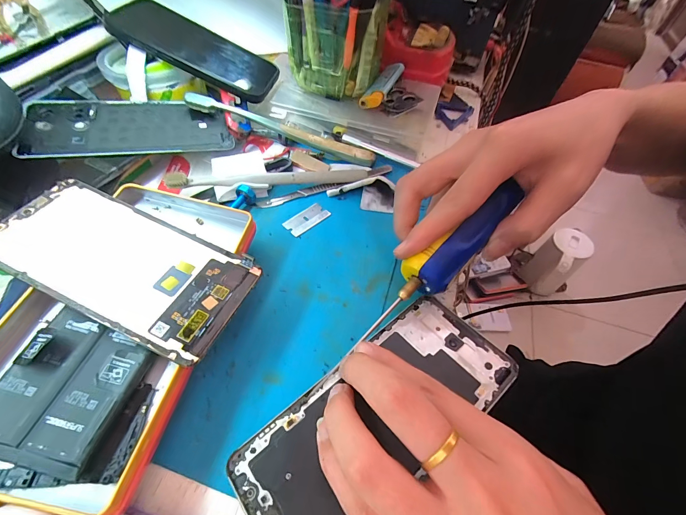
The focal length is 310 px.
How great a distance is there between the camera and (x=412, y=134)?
1.067 ft

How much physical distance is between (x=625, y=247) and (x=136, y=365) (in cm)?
218.9

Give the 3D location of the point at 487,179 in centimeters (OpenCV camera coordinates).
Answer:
(8.8, -4.8, 19.0)

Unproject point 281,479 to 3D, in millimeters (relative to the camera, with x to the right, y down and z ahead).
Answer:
(-30, 109, 150)

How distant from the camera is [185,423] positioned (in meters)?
0.17

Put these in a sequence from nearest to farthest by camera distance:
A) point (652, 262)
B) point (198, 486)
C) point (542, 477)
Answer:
point (542, 477) < point (198, 486) < point (652, 262)

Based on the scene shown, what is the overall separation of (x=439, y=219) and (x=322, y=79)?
212 mm

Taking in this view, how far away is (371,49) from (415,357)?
0.28 m

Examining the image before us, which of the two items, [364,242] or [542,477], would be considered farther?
[364,242]

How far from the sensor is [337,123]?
12.34 inches

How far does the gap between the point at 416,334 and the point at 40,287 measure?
220mm

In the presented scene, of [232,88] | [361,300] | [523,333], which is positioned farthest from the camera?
[523,333]

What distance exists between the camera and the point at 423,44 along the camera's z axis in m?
0.35

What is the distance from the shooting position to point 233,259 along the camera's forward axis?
197 millimetres

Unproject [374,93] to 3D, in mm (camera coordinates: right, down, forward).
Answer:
(31, -161, 305)

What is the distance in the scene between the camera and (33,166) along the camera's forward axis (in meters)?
0.23

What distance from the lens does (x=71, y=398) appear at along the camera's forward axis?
14.8 cm

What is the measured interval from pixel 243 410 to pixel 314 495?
0.06 meters

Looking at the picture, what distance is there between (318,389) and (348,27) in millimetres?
289

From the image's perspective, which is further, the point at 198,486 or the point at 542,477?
the point at 198,486

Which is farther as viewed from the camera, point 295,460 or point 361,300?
point 361,300

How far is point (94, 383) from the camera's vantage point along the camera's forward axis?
0.15 m

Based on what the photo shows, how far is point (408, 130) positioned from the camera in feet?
1.05
